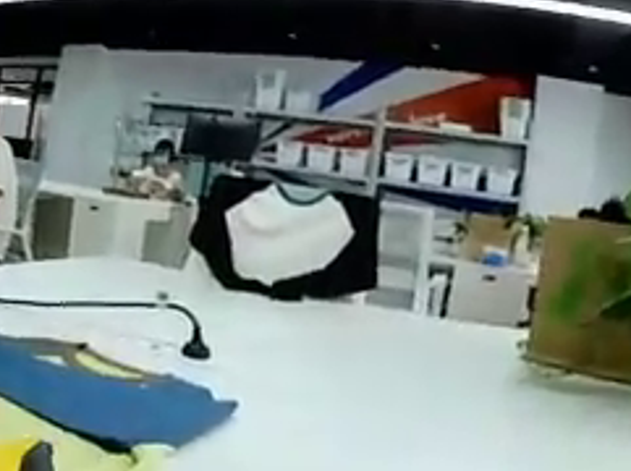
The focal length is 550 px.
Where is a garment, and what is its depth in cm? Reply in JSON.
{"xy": [284, 242], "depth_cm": 133.7}
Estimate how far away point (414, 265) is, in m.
2.525
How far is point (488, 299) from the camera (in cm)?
291.9
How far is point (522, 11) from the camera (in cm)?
443.5
